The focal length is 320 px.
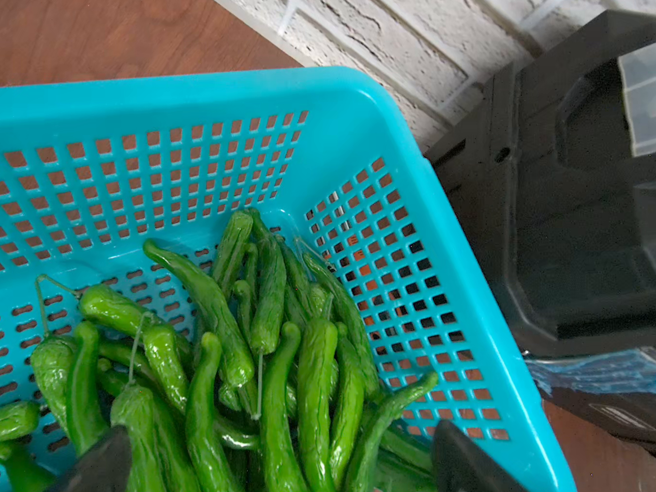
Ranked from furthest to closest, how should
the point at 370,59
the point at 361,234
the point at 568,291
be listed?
the point at 370,59
the point at 361,234
the point at 568,291

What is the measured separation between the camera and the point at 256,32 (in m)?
0.303

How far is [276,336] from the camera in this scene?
19.5 centimetres

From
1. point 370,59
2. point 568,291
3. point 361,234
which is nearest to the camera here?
point 568,291

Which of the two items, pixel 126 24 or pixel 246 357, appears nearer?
pixel 246 357

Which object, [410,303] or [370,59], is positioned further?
[370,59]

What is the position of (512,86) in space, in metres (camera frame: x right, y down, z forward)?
(0.131, -0.108, 0.255)

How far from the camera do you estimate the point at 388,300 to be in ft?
0.728

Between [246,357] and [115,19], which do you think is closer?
[246,357]

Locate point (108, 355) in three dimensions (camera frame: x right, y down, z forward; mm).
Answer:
(-126, 59, 171)

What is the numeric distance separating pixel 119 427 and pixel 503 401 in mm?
183

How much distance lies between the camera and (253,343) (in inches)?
7.49

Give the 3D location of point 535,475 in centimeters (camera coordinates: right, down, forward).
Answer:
(10.4, 11.0, 18.1)

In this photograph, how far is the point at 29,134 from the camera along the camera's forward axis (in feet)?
0.356

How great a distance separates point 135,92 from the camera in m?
0.128

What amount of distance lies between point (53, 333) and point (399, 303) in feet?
0.688

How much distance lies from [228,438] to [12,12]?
30.8cm

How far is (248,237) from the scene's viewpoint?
0.755 ft

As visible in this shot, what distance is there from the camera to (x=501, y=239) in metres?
0.202

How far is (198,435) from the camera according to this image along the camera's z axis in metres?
0.156

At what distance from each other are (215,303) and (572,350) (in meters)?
0.206

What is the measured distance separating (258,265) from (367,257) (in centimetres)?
7.9

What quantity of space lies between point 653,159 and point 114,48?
33.5cm
